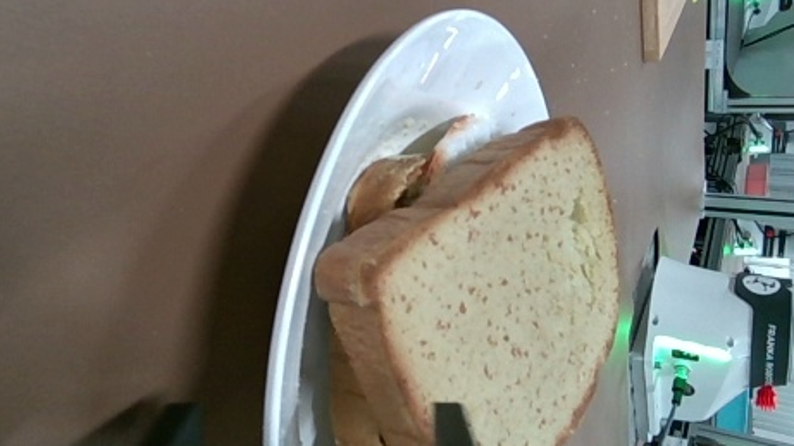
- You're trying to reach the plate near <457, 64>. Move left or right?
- Right
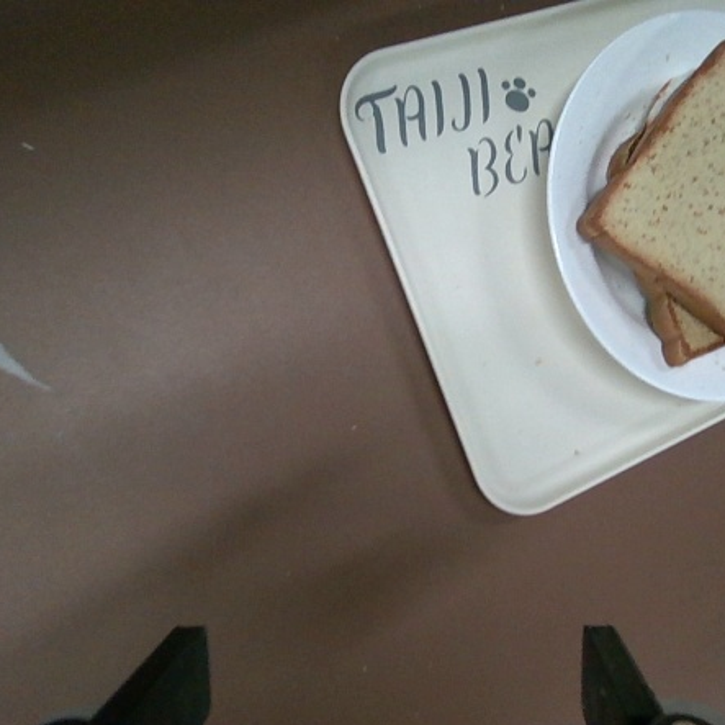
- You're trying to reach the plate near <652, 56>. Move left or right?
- Right
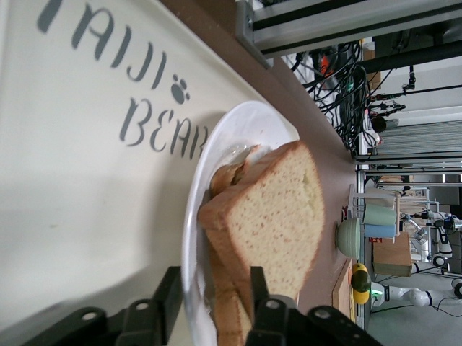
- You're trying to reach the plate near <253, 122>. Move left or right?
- Right
